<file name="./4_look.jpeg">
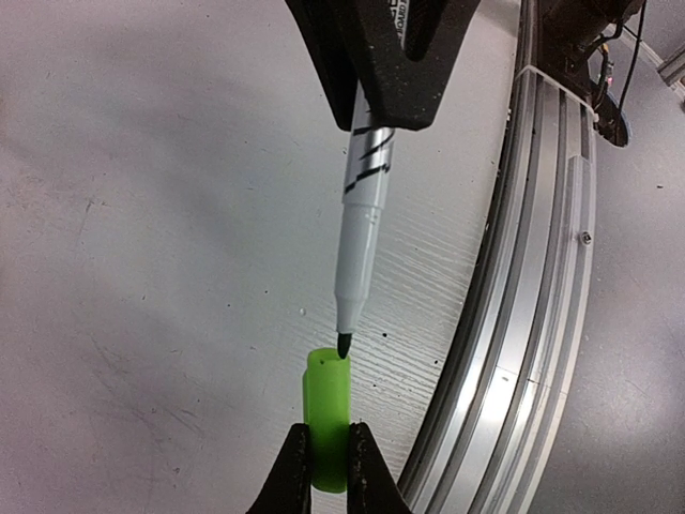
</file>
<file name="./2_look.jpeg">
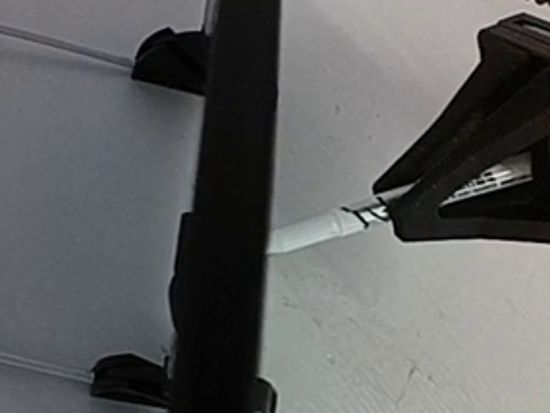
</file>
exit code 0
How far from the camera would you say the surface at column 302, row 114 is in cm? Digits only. 35.0
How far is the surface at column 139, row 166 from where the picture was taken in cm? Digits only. 29.7
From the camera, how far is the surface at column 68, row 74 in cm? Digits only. 30.3
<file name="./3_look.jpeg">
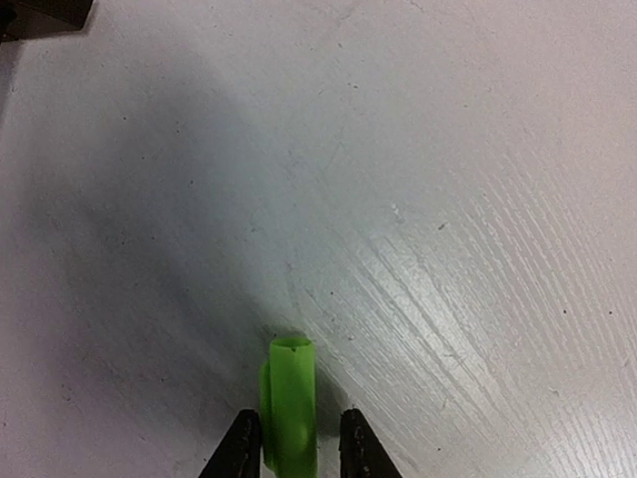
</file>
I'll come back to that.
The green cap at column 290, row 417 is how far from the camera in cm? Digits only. 8.6
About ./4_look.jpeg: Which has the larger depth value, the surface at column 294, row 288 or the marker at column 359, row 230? surface at column 294, row 288
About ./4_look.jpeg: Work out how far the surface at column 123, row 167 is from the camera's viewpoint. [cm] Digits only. 20.9
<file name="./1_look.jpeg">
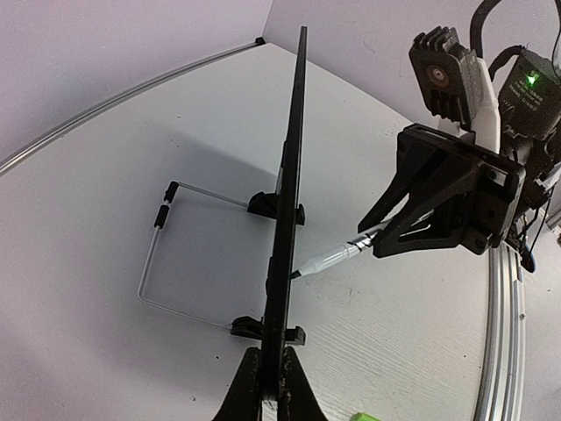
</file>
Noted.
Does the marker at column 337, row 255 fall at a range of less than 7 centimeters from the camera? No.
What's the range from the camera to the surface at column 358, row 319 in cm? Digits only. 32.3
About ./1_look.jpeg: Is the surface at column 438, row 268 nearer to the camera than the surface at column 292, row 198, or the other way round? surface at column 292, row 198
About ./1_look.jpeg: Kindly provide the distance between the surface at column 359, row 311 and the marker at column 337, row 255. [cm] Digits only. 21.2
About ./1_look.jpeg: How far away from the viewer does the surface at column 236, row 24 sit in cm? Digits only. 67.3
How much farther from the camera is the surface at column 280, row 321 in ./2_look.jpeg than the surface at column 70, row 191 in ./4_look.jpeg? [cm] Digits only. 9.4
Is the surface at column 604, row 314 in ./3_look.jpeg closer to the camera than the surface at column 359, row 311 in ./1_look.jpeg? Yes.
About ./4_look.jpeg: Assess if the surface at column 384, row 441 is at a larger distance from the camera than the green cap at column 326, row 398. Yes.
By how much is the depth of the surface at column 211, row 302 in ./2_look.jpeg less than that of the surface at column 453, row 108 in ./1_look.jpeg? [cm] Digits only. 8.3
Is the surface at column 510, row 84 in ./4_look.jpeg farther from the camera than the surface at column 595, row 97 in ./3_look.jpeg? Yes.
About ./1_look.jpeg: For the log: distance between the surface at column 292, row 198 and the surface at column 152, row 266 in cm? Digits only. 24.3
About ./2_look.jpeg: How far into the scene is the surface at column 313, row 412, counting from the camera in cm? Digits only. 27.9
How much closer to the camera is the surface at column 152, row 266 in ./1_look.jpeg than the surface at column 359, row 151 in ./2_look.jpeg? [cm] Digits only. 6.0
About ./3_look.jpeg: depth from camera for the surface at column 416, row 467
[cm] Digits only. 9.9
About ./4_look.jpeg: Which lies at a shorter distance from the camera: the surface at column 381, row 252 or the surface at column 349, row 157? surface at column 349, row 157
